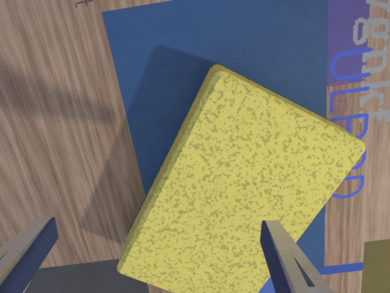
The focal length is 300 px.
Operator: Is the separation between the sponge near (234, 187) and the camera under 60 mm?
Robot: No
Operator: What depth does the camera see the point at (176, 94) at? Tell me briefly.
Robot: Roughly 145 mm from the viewpoint.
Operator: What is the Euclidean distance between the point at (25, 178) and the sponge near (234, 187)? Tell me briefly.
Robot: It's about 112 mm.
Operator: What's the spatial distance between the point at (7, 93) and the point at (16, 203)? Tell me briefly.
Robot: Looks like 62 mm.
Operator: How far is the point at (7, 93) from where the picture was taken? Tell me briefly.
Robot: Roughly 144 mm.
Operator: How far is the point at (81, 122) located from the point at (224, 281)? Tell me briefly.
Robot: The distance is about 105 mm.
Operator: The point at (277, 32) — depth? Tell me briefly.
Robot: About 135 mm from the camera.
